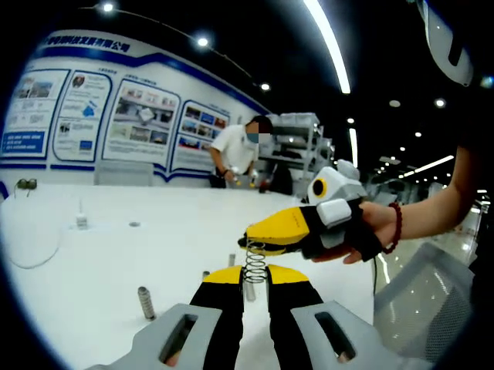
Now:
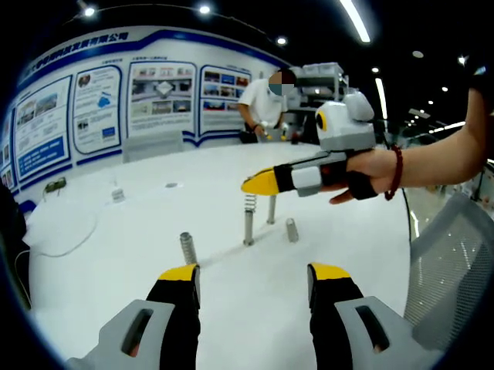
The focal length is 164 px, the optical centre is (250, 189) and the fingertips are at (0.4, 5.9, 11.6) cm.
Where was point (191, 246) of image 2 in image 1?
[148, 300]
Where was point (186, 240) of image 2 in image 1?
[143, 294]
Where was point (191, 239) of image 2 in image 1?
[149, 294]
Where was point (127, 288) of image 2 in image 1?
[88, 327]
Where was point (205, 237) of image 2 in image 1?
[163, 289]
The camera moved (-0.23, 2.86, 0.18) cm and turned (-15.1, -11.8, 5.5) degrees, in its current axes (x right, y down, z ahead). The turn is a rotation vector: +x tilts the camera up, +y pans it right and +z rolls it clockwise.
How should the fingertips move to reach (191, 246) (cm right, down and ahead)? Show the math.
In image 1: (148, 300)
Lens distortion: too large to triangulate
Depth by eye: about 17.9 cm
Right of the camera: about -7.2 cm
Down from the camera: about 6.9 cm
From the fingertips = (right, down, depth) - fingertips = (-7.2, 6.9, 17.9) - (0.4, 5.9, 11.6) = (-7.6, 1.0, 6.3) cm
Between the fingers? no
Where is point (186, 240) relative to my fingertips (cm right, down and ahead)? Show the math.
In image 1: (143, 294)
Lens distortion: too large to triangulate
Depth by eye: about 17.1 cm
Right of the camera: about -7.4 cm
Down from the camera: about 5.8 cm
From the fingertips = (right, down, depth) - fingertips = (-7.4, 5.8, 17.1) - (0.4, 5.9, 11.6) = (-7.8, -0.1, 5.5) cm
Between the fingers? no
